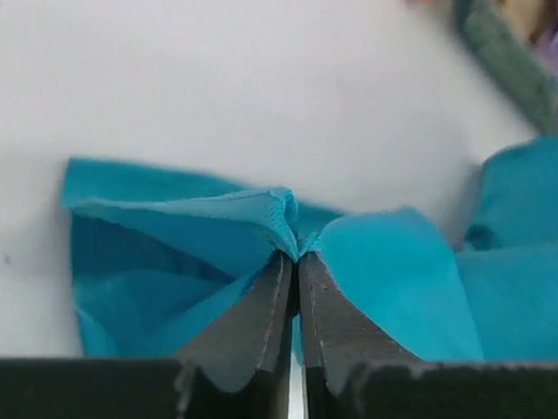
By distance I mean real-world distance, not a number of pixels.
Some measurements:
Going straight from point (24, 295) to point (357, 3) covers forty-four centimetres.
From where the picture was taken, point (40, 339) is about thirty-seven centimetres away.
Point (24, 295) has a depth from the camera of thirty-seven centimetres.
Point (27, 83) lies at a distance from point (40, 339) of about nineteen centimetres.
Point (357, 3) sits fifty-nine centimetres from the camera.
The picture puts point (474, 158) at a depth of fifty-nine centimetres.
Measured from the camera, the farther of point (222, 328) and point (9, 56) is point (9, 56).
